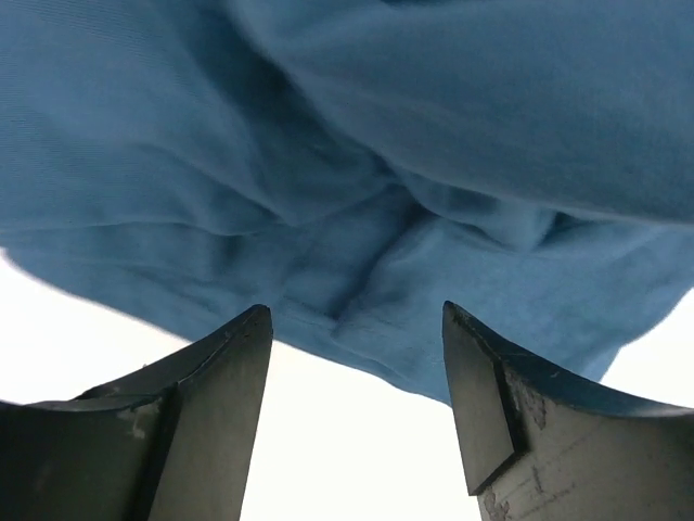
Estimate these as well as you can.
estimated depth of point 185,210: 14.4 cm
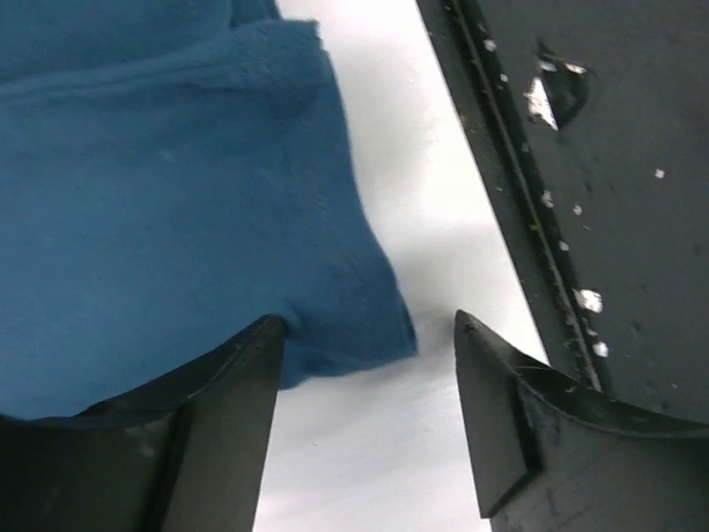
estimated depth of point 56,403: 16.2 cm
